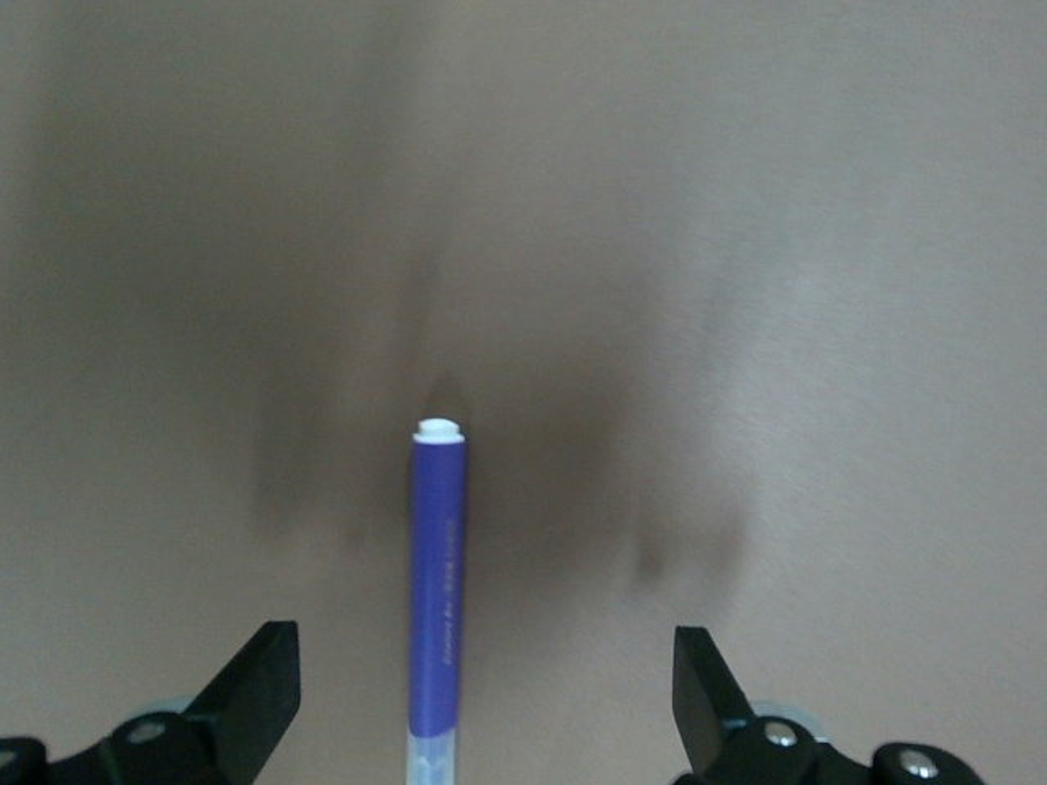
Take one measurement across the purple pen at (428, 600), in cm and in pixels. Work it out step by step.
Real size ≈ 1.6 cm
Edge pixels: (410, 600), (461, 601)
Size in pixels = sqrt((461 - 410)^2 + (601 - 600)^2) = 51 px
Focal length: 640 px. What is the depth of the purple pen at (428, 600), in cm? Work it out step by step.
Depth = focal length * real size / size in pixels = 640 * 1.6 / 51 = 20.1 cm
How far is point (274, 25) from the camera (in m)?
0.20
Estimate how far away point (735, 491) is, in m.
0.19
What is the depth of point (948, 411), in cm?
17.9
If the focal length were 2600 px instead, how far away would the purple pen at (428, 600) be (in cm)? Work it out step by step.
Depth = focal length * real size / size in pixels = 2600 * 1.6 / 51 = 81.6 cm
